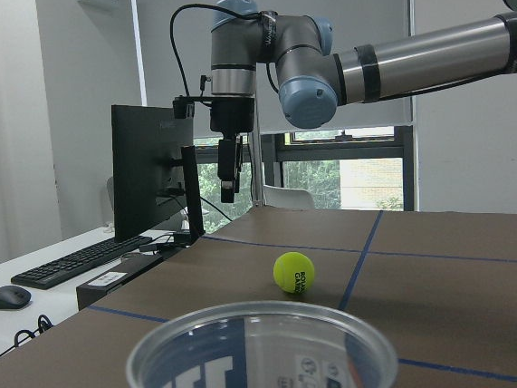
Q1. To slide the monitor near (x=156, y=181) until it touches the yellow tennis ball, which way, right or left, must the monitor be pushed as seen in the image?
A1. right

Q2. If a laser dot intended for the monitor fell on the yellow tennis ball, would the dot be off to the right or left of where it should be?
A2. right

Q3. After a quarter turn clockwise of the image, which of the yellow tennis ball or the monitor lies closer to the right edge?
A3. the monitor

